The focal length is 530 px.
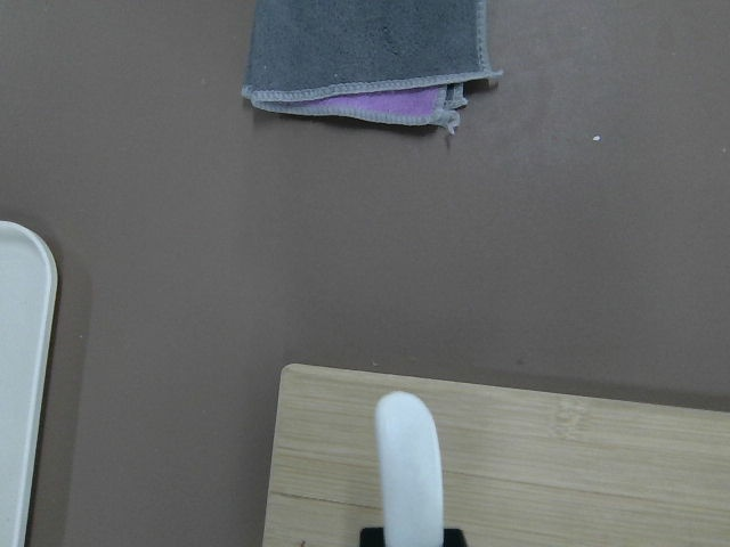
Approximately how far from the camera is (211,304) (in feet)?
0.98

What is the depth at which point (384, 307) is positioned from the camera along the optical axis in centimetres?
28.6

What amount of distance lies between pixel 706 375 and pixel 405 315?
0.15 meters

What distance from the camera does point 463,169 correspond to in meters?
0.28

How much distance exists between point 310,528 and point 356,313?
0.11m

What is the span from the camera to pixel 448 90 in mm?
282

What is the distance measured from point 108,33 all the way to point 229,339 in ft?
0.66

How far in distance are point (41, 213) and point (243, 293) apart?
13.7cm

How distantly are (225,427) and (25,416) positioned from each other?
4.79 inches

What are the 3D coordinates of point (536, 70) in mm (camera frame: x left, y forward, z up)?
(-92, 284, 109)

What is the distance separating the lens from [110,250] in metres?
0.31

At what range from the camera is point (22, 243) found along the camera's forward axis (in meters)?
0.31

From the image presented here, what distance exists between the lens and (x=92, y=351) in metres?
0.31

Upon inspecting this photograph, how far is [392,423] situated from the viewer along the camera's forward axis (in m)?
0.15

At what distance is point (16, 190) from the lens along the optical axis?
321 mm

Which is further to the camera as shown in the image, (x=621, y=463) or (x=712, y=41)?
(x=712, y=41)

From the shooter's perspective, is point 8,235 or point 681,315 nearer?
point 681,315

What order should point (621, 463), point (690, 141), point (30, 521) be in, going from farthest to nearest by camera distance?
1. point (30, 521)
2. point (690, 141)
3. point (621, 463)

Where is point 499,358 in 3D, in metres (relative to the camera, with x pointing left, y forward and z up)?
(-0.069, 0.275, -0.045)

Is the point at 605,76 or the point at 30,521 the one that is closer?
the point at 605,76

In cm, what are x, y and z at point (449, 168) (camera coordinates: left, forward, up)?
(-4.5, 28.6, 5.6)

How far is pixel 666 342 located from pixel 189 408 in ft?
0.84

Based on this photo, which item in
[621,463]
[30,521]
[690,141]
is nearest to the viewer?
[621,463]
